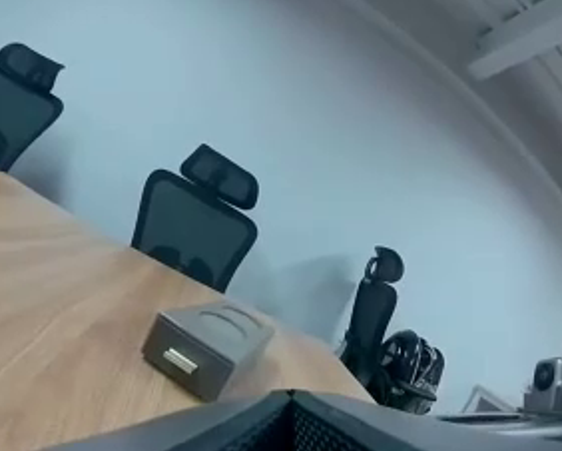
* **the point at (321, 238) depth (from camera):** 1.83 m
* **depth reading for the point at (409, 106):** 1.92 m
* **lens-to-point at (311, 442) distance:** 0.08 m
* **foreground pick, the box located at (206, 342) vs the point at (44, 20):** the box located at (206, 342)
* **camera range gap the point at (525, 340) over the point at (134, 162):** 0.65 m
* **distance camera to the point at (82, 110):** 1.51 m
